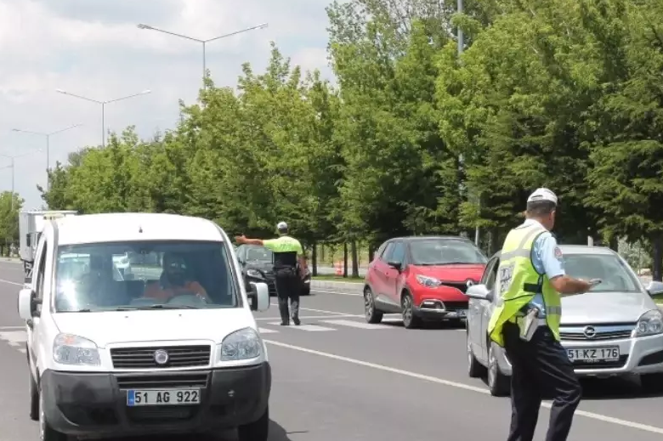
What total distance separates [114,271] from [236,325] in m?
1.27

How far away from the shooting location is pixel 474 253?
98.1 feet

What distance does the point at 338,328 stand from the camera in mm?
29195

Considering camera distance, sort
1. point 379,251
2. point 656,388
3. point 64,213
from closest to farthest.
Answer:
point 656,388 → point 379,251 → point 64,213

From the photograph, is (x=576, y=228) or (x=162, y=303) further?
(x=576, y=228)

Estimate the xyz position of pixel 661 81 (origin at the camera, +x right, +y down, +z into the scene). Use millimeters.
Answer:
(7924, -3345, 37997)

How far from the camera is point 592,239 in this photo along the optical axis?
4737 cm

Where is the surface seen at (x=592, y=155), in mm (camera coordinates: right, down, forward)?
(6554, -1647, 39823)

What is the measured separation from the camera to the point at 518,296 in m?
9.68

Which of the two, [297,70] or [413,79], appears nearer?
[413,79]

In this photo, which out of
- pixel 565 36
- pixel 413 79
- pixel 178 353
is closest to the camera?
pixel 178 353

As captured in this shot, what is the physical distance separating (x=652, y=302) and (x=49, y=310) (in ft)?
21.9

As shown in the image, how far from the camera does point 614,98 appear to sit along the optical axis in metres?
38.9

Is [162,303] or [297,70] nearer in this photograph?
[162,303]

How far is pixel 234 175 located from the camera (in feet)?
224

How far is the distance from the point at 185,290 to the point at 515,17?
104ft

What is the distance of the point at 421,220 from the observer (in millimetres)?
50443

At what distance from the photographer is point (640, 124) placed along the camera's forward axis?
126 feet

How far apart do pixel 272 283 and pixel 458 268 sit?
56.0 ft

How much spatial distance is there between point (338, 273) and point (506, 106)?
104ft

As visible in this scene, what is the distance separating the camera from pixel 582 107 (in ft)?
133

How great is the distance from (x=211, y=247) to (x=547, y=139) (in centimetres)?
3045

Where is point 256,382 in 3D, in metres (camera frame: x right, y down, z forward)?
(-0.56, 1.20, 11.73)
